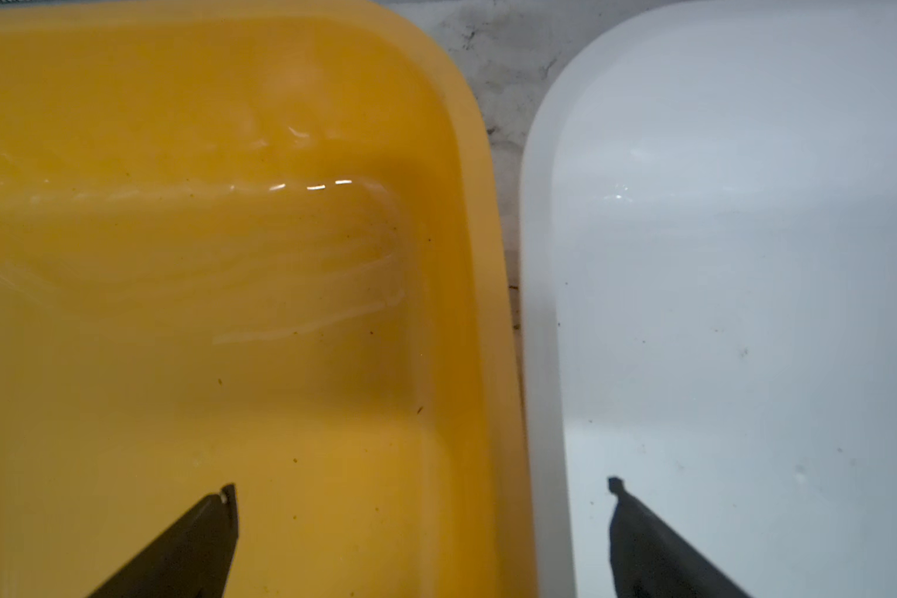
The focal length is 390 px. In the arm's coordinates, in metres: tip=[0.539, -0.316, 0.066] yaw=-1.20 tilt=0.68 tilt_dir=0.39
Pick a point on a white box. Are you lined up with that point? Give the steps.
White box: pixel (748, 237)
Going straight down, the gripper lands at: (412, 468)
Error right in the image ≈ 0.124 m
Error up in the image ≈ 0.077 m
Image right, in the arm's axes = (cos(yaw), sin(yaw)) = (cos(-1.20), sin(-1.20)) = (0.362, -0.932)
Image up, in the arm's axes = (-sin(yaw), cos(yaw)) = (0.932, 0.362)
Move = error right · image right + error up · image up = 0.124 · (0.362, -0.932) + 0.077 · (0.932, 0.362) = (0.117, -0.088) m
Target = tip + move = (0.539, -0.316) + (0.117, -0.088) = (0.656, -0.404) m
Length of the move = √(0.117² + (-0.088)²) = 0.146 m
Lined up (within 0.02 m)? 0.146 ≥ 0.02, so no
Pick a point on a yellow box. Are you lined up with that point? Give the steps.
Yellow box: pixel (80, 299)
Going straight down, the gripper lands at: (412, 468)
Error right in the image ≈ -0.134 m
Error up in the image ≈ 0.059 m
Image right, in the arm's axes = (cos(yaw), sin(yaw)) = (cos(-1.20), sin(-1.20)) = (0.362, -0.932)
Image up, in the arm's axes = (-sin(yaw), cos(yaw)) = (0.932, 0.362)
Move = error right · image right + error up · image up = -0.134 · (0.362, -0.932) + 0.059 · (0.932, 0.362) = (0.006, 0.146) m
Target = tip + move = (0.539, -0.316) + (0.006, 0.146) = (0.545, -0.170) m
Length of the move = √(0.006² + 0.146²) = 0.146 m
Lined up (within 0.02 m)? 0.146 ≥ 0.02, so no
